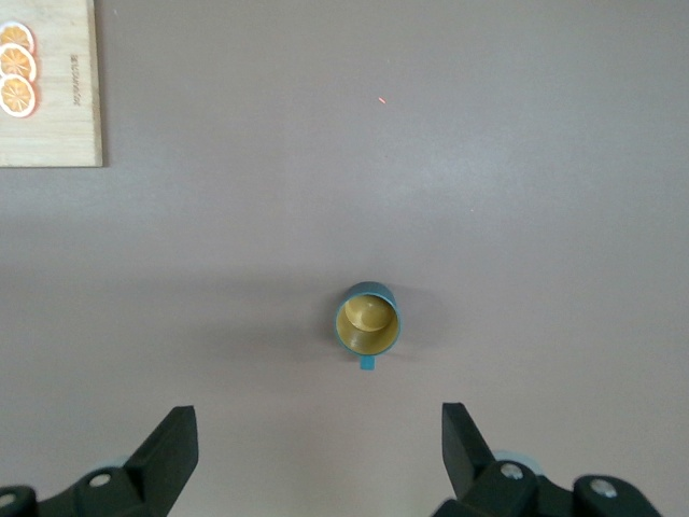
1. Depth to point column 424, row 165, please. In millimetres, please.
571 millimetres
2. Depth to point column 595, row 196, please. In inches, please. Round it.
22 inches
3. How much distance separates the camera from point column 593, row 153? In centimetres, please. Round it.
55 centimetres
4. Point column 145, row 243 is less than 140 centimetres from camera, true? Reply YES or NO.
YES
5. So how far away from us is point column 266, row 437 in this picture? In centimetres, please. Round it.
64 centimetres
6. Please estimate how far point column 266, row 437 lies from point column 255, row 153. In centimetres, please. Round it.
43 centimetres
